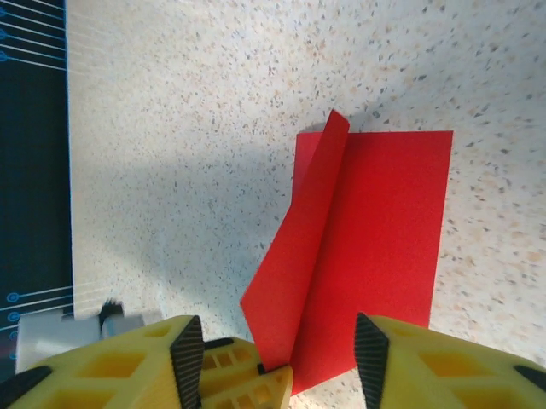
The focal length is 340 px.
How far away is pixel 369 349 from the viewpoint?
0.080 meters

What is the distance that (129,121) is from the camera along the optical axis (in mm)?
416

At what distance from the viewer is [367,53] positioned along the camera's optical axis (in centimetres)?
18.4

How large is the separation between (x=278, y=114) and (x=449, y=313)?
0.160 meters

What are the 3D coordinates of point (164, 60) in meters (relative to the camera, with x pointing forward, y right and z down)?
(0.347, -0.115, -0.154)

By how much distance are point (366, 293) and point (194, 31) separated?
0.270m

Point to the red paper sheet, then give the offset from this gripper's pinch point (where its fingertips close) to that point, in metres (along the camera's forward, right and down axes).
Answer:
(375, 230), offset (0.092, 0.055, -0.022)

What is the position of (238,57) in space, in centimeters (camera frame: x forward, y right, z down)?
(26.2, -2.8, -11.9)

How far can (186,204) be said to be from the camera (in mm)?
326

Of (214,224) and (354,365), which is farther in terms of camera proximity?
(214,224)

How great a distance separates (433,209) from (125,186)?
38.2 centimetres

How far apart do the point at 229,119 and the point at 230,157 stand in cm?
3.1

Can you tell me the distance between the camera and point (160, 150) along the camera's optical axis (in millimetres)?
359

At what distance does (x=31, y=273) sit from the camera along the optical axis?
0.619 metres

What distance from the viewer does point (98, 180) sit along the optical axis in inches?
19.90

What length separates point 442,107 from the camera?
158 mm

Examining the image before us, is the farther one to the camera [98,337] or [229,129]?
[229,129]

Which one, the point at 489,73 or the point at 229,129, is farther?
the point at 229,129
